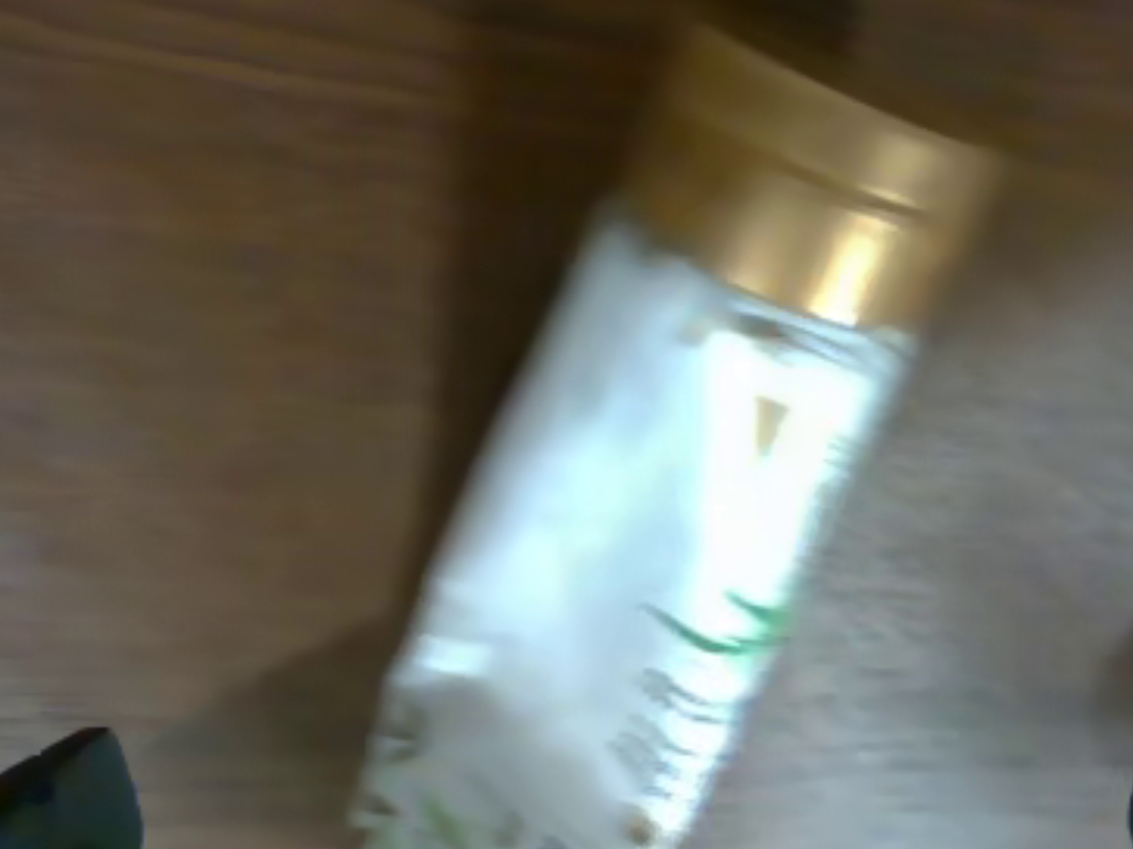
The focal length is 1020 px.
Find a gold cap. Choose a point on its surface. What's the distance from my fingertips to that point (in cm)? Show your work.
Where the fingertips would meet: pixel (632, 779), depth: about 9.5 cm
Gold cap: pixel (809, 182), depth: about 12.2 cm
Forward = object depth - fingertip depth = 12.2 - 9.5 = 2.7 cm
Right of the fingertips: about 2.1 cm
Down from the fingertips: about -6.2 cm
Straight-line distance = sqrt(forward^2 + right^2 + down^2) = sqrt(2.7^2 + 2.1^2 + (-6.2)^2) = 7.1 cm
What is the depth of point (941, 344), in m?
0.192
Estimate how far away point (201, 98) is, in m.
0.151
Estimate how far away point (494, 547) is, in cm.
17.6
